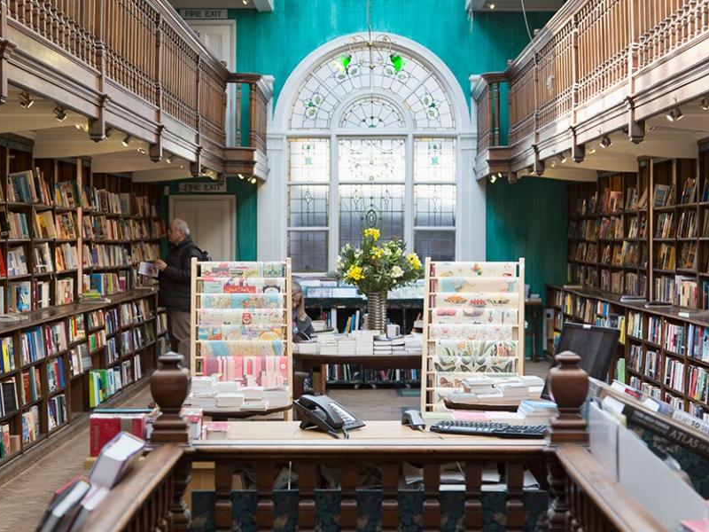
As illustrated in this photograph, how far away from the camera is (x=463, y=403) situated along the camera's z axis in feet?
17.7

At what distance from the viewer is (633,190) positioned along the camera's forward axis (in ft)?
35.2

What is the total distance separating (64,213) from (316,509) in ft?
22.8

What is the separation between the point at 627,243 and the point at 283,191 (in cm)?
530

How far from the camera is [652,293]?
388 inches

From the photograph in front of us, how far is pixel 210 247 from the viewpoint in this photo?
1395 centimetres

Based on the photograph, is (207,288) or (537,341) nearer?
(207,288)

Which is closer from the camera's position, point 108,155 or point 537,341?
point 108,155

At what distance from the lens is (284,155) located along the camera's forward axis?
14.0 meters

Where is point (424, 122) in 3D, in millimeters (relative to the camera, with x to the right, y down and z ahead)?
(1056, -2144, 14071)

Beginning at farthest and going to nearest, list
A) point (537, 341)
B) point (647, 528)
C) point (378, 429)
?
point (537, 341) > point (378, 429) > point (647, 528)

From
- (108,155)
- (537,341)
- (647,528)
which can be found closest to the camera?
(647,528)

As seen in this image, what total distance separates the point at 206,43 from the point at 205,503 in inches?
453

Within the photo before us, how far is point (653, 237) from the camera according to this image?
982cm

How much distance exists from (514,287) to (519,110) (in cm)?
575

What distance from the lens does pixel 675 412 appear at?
10.2ft

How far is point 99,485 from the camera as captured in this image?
8.42 feet

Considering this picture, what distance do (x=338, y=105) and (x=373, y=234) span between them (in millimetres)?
5857

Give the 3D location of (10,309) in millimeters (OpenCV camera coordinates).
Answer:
(-2902, 362, 7973)

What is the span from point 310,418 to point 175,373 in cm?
157

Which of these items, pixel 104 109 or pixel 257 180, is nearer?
pixel 104 109

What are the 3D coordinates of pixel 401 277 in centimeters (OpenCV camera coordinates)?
(41, 10, 813)

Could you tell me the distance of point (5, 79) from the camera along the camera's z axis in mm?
4877
